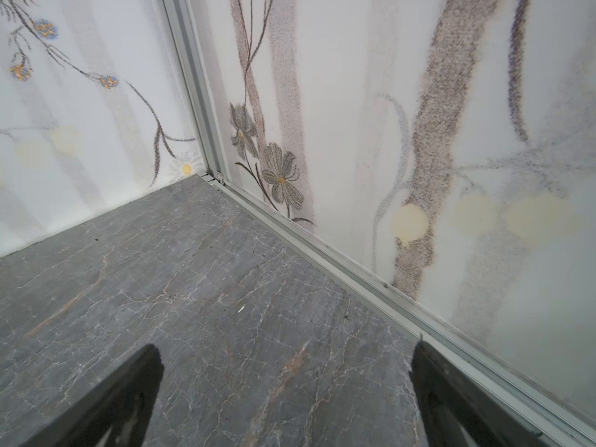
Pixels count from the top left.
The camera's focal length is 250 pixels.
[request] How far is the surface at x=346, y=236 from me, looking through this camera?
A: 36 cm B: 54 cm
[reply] A
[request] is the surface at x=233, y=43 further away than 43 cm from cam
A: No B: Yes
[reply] A
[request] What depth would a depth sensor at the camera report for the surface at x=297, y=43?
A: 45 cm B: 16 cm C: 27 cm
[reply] C
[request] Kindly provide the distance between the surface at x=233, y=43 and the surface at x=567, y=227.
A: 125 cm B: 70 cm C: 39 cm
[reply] C
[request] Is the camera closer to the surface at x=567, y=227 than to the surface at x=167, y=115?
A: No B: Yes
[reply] B
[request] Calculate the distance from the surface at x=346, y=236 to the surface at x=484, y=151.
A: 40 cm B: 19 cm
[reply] B
